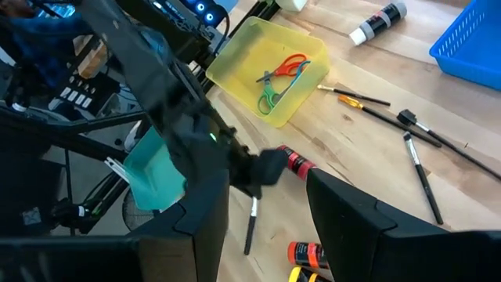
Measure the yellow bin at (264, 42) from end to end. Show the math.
True size ~ 19.9 cm
Opposite edges: (242, 102), (297, 32)
Size in the image = sqrt((297 - 242)**2 + (102 - 32)**2) = 89 px
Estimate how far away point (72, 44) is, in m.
1.58
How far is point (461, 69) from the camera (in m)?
0.35
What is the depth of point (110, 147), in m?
0.67
